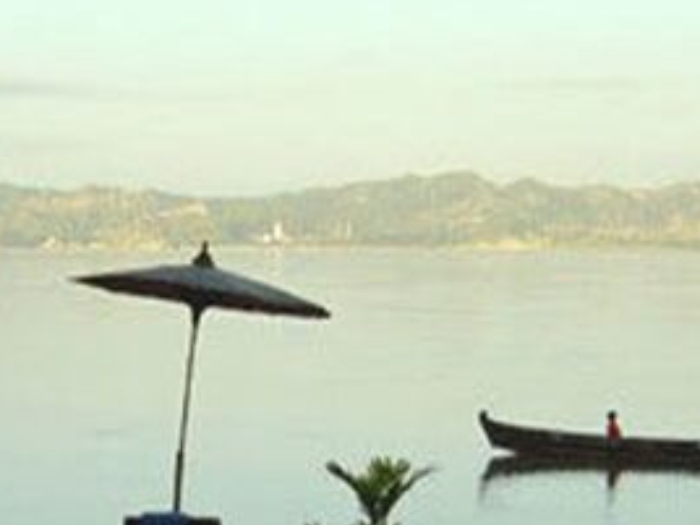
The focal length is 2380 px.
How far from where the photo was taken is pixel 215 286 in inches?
528

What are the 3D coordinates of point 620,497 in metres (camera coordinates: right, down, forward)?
(5.58, 4.86, 49.19)

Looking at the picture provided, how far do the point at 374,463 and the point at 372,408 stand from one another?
173 feet

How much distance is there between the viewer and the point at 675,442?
53.5m

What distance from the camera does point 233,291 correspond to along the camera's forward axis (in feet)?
43.9

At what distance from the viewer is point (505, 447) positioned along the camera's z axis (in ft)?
179

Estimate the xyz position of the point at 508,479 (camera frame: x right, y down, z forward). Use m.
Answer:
(3.37, 4.63, 50.81)

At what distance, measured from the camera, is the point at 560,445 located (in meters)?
53.3

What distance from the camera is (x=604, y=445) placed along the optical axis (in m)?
53.6

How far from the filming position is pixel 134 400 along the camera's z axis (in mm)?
65484

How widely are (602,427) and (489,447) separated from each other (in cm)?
837

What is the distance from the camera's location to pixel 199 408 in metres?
63.8

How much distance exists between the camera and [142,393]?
68.4 meters

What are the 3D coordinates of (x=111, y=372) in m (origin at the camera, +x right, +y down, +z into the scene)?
(-7.92, 3.63, 78.50)
